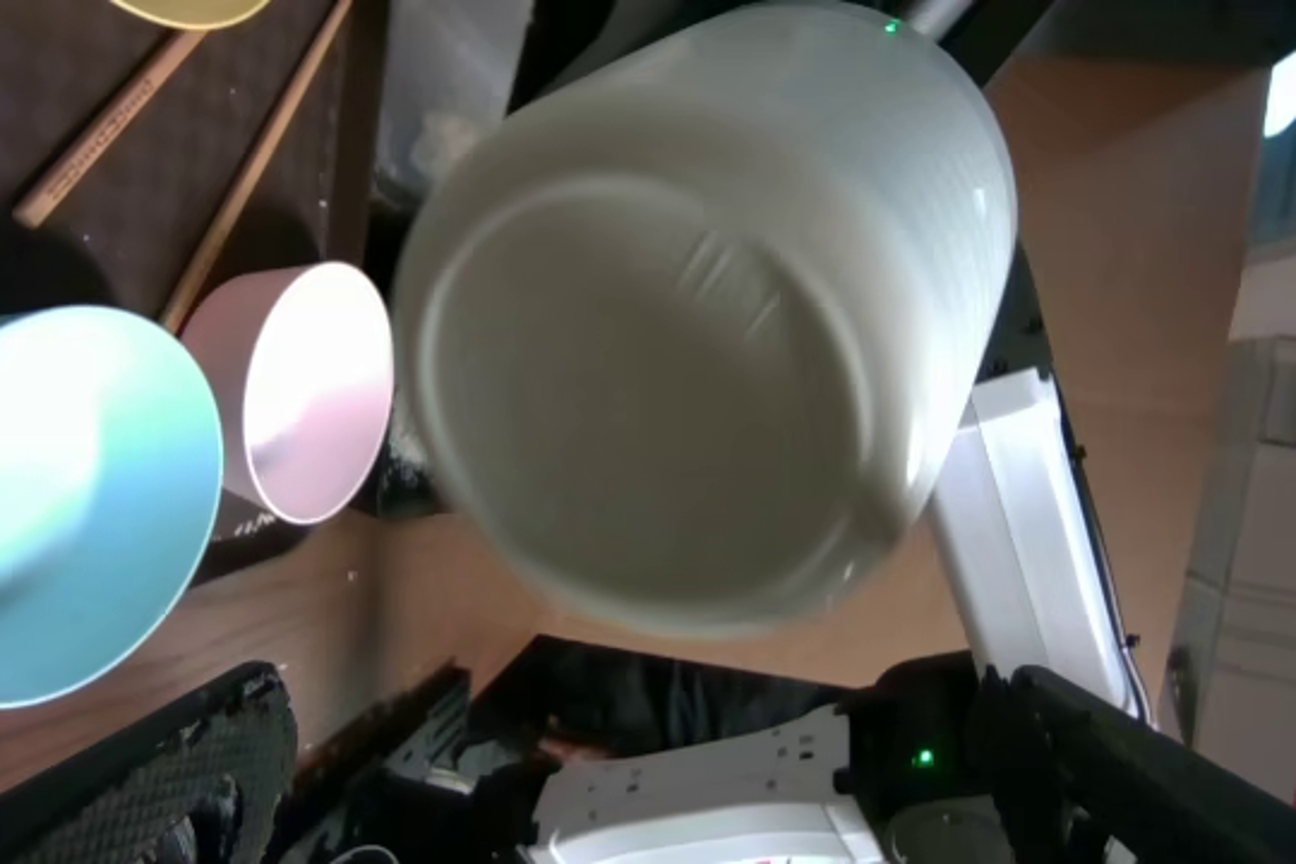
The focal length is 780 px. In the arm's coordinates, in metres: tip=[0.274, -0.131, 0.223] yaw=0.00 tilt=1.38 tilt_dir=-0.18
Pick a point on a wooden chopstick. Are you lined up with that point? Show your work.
Wooden chopstick: at (186, 291)
Where the gripper would land if lowered vertically: left of the image
Gap right in the image ≈ 0.193 m
Gap up in the image ≈ -0.060 m
Image right, in the arm's axes = (cos(yaw), sin(yaw)) = (cos(0.00), sin(0.00)) = (1.000, 0.000)
Image up, in the arm's axes = (-sin(yaw), cos(yaw)) = (0.000, 1.000)
Move = gap right × image right + gap up × image up = 0.193 × (1.000, 0.000) + (-0.060) × (0.000, 1.000) = (0.193, -0.060) m
Goal = tip + move = (0.274, -0.131) + (0.193, -0.060) = (0.467, -0.191) m
Distance to move = √(0.193² + (-0.060)²) = 0.202 m
Lined up (within 0.02 m)? 0.202 ≥ 0.02, so no
